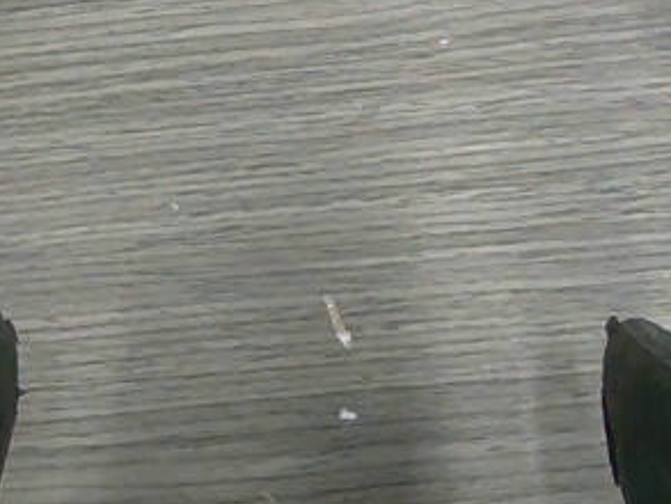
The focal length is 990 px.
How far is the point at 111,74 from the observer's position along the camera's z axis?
20.8cm

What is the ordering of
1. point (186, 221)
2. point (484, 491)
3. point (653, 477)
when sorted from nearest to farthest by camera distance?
1. point (653, 477)
2. point (484, 491)
3. point (186, 221)

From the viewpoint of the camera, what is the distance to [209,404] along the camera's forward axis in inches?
7.24

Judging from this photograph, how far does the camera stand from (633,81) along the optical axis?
198 mm

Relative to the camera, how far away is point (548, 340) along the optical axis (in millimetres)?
183

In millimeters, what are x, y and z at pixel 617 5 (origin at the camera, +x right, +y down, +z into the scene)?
(59, -51, 204)

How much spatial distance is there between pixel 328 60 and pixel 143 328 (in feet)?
0.22

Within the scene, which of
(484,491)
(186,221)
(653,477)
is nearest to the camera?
(653,477)

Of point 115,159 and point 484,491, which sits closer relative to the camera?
point 484,491

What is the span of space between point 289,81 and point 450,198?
42 millimetres

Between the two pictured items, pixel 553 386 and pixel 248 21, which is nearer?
pixel 553 386

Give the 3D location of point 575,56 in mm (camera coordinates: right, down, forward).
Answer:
(49, -40, 201)

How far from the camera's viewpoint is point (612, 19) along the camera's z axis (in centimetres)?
20.3

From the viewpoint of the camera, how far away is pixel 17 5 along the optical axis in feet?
0.70

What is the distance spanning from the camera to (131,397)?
0.608ft

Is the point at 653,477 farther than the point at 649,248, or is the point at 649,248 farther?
the point at 649,248

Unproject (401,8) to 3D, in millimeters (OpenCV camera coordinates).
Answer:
(14, -52, 208)

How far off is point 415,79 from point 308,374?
0.06m

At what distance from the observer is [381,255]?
0.19 m

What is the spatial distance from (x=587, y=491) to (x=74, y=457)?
0.303ft

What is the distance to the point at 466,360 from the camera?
0.600 feet

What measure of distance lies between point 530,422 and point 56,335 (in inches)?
3.56

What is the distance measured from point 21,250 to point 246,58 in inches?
2.38
